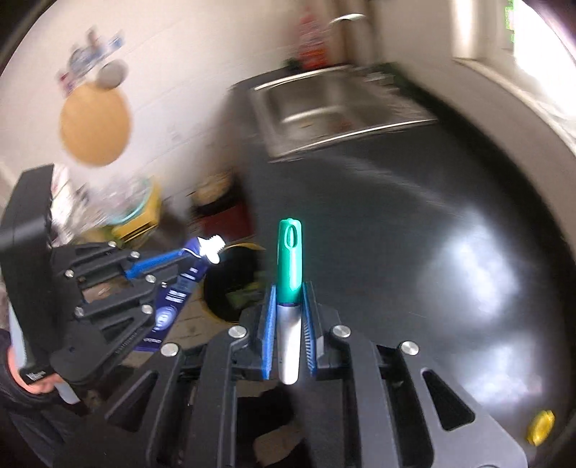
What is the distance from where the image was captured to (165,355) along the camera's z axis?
0.203 ft

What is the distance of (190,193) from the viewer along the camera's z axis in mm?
1273

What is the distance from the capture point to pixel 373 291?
0.252m

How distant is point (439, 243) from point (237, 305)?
0.697m

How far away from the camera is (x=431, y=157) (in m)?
0.336

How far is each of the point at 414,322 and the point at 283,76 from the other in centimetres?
90.5

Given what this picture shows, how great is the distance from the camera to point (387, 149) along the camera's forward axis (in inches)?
14.55

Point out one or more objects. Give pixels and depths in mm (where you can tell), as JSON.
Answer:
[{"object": "yellow ring", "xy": [540, 427]}, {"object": "steel sink", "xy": [335, 104], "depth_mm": 738}, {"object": "floor", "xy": [190, 319], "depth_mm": 1113}, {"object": "red bottle", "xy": [311, 43]}, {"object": "marker", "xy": [290, 263], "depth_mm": 122}, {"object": "black counter", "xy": [414, 216], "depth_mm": 287}]

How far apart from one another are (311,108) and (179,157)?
75.5cm

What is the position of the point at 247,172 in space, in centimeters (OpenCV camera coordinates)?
(-8.3, -12.6, 42.4)

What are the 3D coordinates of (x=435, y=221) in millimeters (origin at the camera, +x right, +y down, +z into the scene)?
(216, -21, 274)

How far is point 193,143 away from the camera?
3.347 feet

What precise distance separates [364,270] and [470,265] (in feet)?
0.531

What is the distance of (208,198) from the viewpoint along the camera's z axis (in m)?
1.083

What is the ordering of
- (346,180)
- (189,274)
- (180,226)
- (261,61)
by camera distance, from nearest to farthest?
(189,274) → (346,180) → (261,61) → (180,226)

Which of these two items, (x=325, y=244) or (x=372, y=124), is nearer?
(x=325, y=244)

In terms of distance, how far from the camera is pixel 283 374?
12.3cm

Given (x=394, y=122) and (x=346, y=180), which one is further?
(x=394, y=122)
